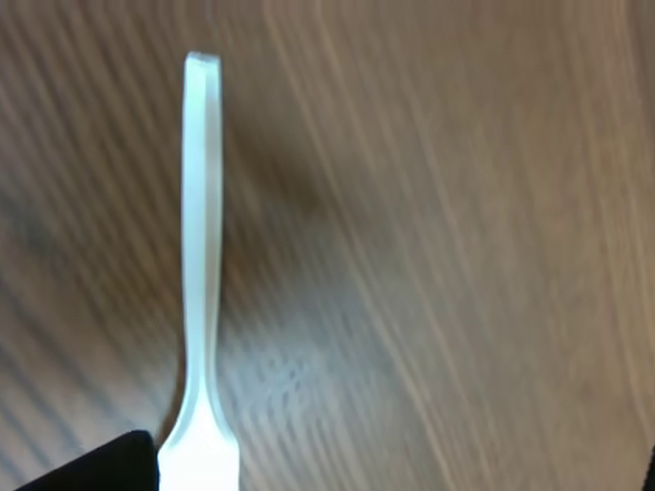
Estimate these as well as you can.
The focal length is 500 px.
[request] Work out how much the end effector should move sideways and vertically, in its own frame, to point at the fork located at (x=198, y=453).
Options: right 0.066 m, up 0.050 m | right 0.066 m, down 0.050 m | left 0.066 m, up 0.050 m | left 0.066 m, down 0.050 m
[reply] left 0.066 m, down 0.050 m
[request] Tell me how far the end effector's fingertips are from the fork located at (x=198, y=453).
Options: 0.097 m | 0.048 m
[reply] 0.097 m
